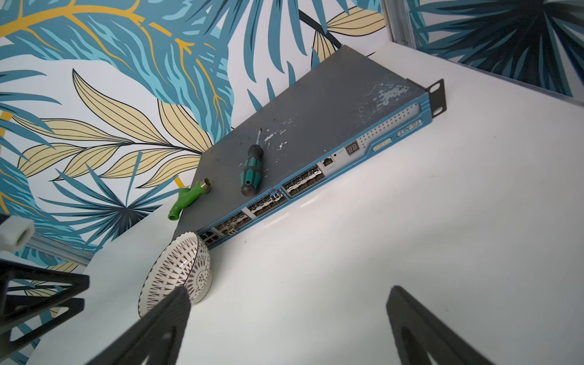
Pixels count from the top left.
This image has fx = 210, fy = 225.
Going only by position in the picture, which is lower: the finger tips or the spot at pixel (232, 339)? The spot at pixel (232, 339).
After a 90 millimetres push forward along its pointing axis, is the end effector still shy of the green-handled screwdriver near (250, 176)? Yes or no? Yes.
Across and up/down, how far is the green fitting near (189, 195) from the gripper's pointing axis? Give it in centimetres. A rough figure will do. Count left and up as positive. [19, -12]
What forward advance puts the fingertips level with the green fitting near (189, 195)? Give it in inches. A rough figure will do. 11
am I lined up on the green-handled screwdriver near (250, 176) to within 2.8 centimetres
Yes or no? No.
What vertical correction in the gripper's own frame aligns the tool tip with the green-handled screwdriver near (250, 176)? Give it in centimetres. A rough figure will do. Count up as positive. -4
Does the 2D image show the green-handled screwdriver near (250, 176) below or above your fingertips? Above.
